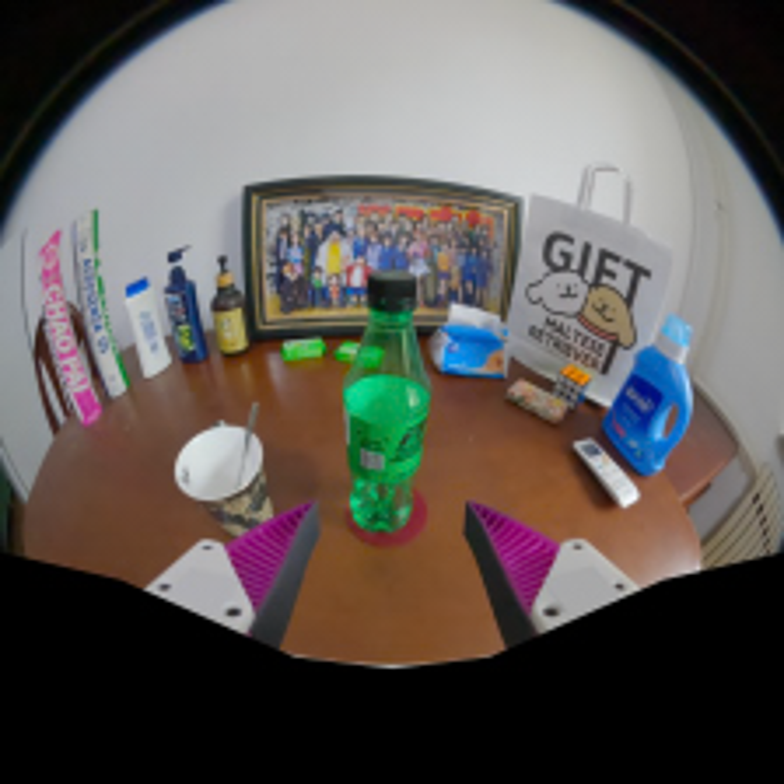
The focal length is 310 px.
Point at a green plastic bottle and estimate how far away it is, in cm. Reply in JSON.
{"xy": [386, 386], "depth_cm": 19.4}
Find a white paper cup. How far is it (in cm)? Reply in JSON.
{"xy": [208, 467], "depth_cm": 27.3}
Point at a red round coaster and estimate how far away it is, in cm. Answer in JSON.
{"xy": [418, 519], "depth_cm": 31.2}
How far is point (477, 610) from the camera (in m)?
0.225
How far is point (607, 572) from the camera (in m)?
0.068
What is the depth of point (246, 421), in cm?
42.5
